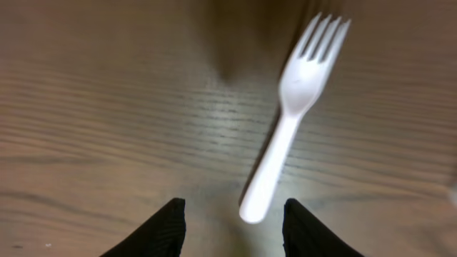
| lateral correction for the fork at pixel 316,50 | right |
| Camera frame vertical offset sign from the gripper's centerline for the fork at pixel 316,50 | up |
